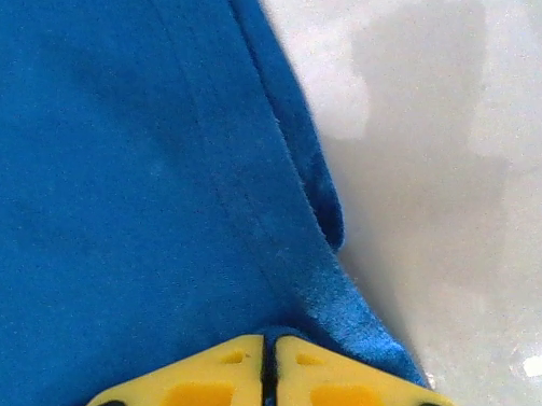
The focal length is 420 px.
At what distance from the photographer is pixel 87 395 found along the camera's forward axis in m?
0.137

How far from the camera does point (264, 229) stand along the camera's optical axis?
10.8 centimetres

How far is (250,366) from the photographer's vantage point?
0.075m

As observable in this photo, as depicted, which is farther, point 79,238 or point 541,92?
point 79,238

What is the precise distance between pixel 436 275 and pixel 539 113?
44 millimetres

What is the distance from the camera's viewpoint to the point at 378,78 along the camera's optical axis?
0.098m

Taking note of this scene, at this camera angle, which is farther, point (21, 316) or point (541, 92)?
point (21, 316)

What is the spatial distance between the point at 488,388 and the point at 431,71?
0.278 ft

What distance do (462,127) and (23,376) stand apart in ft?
0.504

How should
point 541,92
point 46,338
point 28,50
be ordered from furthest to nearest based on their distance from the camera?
point 46,338, point 28,50, point 541,92

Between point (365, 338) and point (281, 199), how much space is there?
0.042m

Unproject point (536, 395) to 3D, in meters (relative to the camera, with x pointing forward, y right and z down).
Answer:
(0.110, 0.069, 0.050)

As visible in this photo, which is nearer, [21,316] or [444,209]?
[444,209]

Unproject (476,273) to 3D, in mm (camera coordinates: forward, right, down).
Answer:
(105, 51, 17)

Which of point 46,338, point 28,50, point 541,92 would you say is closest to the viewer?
point 541,92

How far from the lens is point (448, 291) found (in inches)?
4.27

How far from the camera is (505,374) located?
0.111 meters

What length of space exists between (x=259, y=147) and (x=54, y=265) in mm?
74

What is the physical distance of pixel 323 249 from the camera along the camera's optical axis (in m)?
0.106

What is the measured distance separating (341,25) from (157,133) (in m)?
0.053

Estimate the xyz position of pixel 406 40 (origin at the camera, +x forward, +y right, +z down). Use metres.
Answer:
(0.094, 0.030, -0.036)

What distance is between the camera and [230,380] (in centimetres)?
7.1

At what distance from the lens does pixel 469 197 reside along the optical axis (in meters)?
0.100
